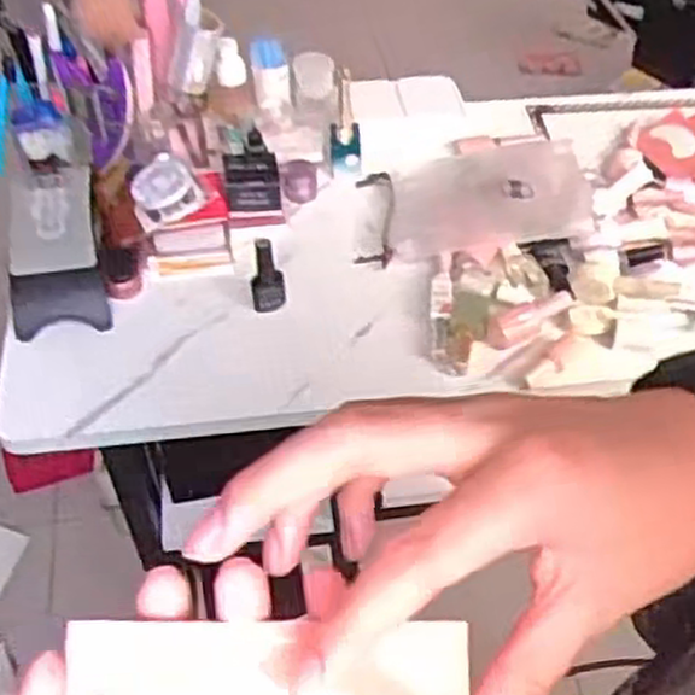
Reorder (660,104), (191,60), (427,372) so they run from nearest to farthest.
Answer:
(427,372) → (191,60) → (660,104)

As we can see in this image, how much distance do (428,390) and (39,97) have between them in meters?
0.469

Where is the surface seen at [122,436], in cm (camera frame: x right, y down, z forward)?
(-17.9, 7.2, 77.9)

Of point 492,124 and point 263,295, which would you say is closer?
point 263,295

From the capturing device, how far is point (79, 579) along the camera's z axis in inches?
59.83

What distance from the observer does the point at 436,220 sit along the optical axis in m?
0.894

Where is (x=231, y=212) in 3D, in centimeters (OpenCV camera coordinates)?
(-10.6, -12.3, 91.2)

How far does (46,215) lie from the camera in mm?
866

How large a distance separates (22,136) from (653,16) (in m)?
1.418

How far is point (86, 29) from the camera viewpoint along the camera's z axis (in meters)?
0.904

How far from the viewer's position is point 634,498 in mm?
251

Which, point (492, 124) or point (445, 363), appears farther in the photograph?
point (492, 124)

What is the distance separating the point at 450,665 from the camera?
25.5cm

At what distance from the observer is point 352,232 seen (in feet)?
3.047

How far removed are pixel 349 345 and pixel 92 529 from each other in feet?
2.927

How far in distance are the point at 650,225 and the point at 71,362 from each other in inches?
21.44

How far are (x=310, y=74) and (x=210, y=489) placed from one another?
0.432m

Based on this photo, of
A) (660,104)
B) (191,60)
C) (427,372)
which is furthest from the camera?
(660,104)

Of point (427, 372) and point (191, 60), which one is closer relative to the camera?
point (427, 372)

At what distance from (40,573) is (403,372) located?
928 millimetres

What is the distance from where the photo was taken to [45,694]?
0.779 feet

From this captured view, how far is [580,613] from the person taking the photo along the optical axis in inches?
9.95

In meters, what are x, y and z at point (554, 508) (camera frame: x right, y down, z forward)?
(0.053, 0.041, 0.239)
